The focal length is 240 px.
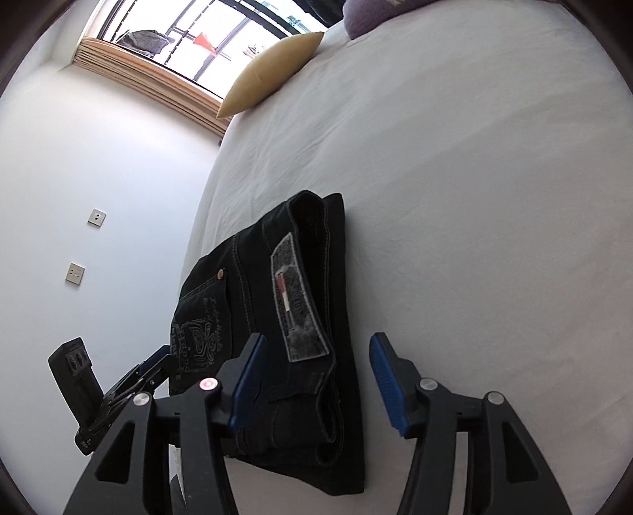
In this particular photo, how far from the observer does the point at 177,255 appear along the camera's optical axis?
3.884 feet

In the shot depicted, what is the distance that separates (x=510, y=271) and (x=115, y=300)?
4.128ft

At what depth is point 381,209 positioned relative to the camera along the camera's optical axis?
0.19m

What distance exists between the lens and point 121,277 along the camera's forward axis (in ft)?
2.89

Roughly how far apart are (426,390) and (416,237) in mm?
117

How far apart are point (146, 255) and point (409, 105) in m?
1.28

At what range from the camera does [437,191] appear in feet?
0.53

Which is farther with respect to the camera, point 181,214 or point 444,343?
point 181,214

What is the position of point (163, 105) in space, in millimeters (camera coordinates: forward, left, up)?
(1359, 1279, 1420)

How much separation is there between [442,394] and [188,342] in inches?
10.45

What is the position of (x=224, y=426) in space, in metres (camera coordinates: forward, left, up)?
(0.063, 0.030, -0.049)

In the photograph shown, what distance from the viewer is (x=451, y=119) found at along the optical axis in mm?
168

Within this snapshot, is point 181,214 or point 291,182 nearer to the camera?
point 291,182

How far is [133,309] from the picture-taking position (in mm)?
886

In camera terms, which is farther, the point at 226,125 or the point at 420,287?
the point at 226,125

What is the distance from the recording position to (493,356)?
0.10m

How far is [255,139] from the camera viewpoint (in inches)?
18.42

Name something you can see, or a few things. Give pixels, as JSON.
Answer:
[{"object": "jeans", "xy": [317, 246]}]
